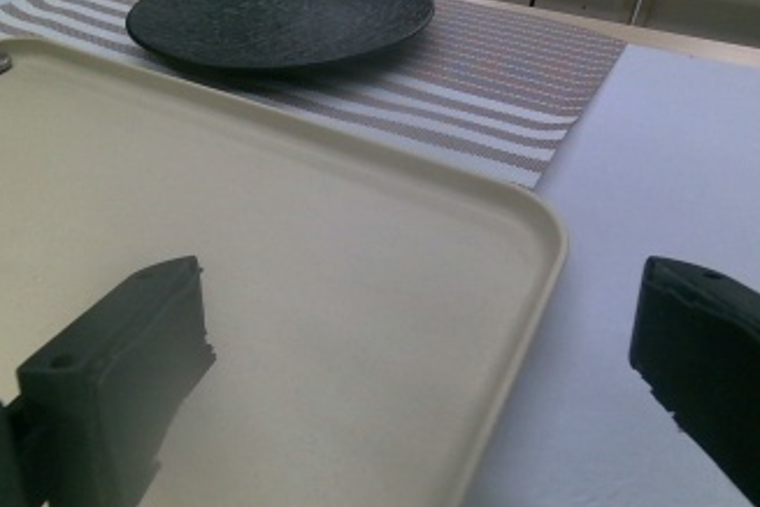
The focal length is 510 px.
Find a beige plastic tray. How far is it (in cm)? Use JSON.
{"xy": [87, 170], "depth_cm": 23.5}
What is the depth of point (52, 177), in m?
0.231
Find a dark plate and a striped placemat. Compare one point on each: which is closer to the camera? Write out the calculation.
Dark plate: at (249, 19), depth ≈ 36.1 cm
Striped placemat: at (472, 98), depth ≈ 28.2 cm
Depths: 28.2 < 36.1
Answer: striped placemat
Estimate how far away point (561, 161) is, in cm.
24.1
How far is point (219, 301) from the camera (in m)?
0.178
